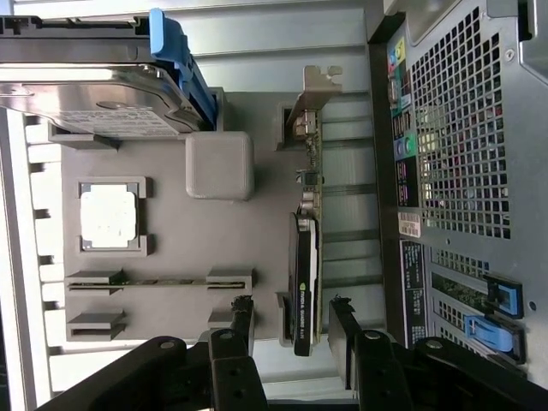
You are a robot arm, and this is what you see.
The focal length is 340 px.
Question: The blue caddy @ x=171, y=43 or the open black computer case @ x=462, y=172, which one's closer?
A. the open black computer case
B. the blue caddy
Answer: B

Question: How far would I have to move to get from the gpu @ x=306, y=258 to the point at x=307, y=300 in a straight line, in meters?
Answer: 0.027 meters.

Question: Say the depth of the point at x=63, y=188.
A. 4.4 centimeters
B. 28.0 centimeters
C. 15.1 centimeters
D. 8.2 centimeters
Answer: B

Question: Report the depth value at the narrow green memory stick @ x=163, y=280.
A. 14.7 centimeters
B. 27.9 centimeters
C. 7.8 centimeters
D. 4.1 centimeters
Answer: B

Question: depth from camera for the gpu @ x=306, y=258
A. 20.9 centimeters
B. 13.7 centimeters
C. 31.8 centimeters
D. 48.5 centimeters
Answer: A

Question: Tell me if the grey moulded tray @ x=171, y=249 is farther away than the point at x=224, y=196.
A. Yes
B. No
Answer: A

